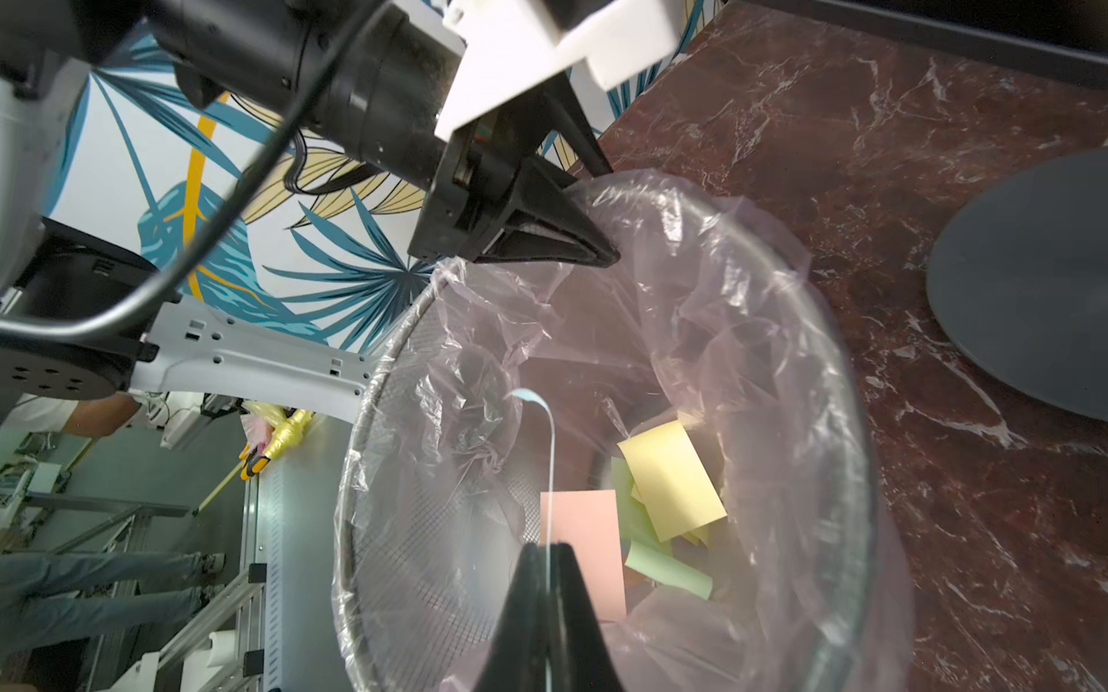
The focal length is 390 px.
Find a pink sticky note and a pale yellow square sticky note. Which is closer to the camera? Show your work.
Pink sticky note: pixel (586, 520), depth ~ 25.7 cm
Pale yellow square sticky note: pixel (675, 486), depth ~ 29.6 cm
Comparison: 25.7 < 29.6
Closer to the camera: pink sticky note
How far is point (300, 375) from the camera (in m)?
0.349
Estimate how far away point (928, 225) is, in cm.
34.0
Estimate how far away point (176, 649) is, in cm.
70.1
